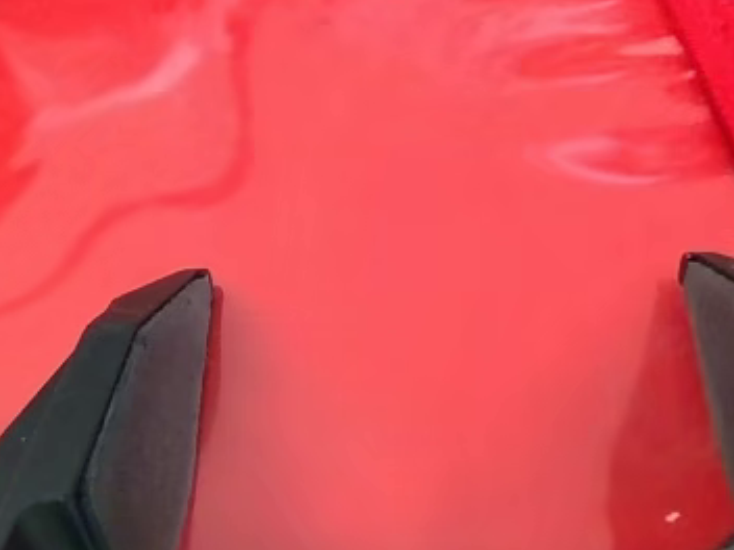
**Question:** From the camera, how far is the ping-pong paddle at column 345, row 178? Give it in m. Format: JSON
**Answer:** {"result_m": 0.139}

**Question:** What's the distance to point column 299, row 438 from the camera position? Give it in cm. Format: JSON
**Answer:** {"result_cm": 11.9}

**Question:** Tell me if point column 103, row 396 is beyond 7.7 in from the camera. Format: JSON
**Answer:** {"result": false}

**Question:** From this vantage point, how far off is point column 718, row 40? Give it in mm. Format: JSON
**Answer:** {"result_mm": 147}

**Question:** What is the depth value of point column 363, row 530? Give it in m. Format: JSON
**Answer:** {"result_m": 0.114}

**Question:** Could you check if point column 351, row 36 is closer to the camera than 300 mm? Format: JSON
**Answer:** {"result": true}

